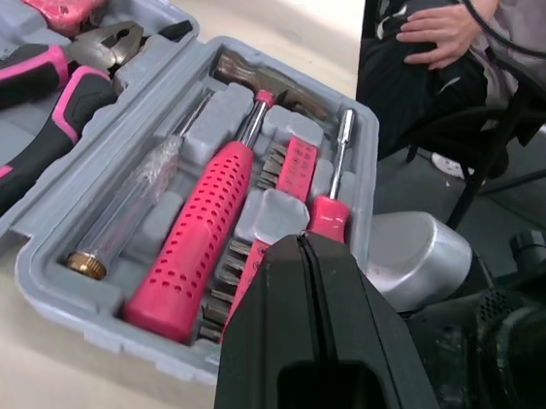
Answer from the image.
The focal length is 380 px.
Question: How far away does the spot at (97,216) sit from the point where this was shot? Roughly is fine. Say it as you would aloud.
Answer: fourteen centimetres

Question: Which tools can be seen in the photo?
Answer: Hammer, pliers, screwdriver and bits

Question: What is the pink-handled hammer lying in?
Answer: A grey plastic tool case

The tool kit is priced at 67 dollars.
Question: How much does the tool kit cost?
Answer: The tool kit costs 67 dollars.

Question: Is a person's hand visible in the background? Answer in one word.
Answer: Yes

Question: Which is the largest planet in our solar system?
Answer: Jupiter

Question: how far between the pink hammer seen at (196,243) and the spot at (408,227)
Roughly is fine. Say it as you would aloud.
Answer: twenty-six centimetres

